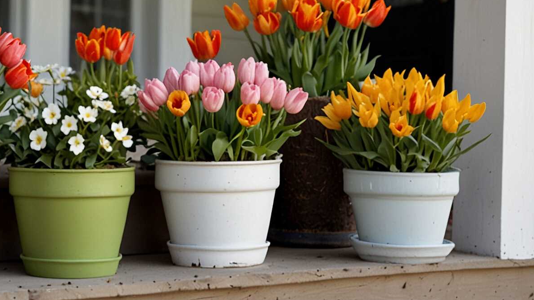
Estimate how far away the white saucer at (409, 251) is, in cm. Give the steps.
Endpoints: (350, 240), (454, 246)
Actual size: about 23.5 cm
Size in the image = sqrt((454 - 350)^2 + (246 - 240)^2) = 104 px
Focal length: about 830 px
Distance from the camera = focal length * actual size / size in the image = 830 * 23.5 / 104 = 187.5 cm
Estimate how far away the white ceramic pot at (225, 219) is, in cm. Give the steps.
Endpoints: (155, 184), (279, 184)
Actual size: about 26.5 cm
Size in the image = 279 - 155 = 124 px
Distance from the camera = focal length * actual size / size in the image = 830 * 26.5 / 124 = 177.4 cm
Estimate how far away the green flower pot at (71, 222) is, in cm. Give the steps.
Endpoints: (8, 186), (134, 186)
Actual size: about 25.4 cm
Size in the image = 134 - 8 = 126 px
Distance from the camera = focal length * actual size / size in the image = 830 * 25.4 / 126 = 167.3 cm
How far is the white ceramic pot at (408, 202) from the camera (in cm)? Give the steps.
Endpoints: (344, 190), (459, 191)
Actual size: about 25.8 cm
Size in the image = sqrt((459 - 344)^2 + (191 - 190)^2) = 115 px
Distance from the camera = focal length * actual size / size in the image = 830 * 25.8 / 115 = 186.2 cm
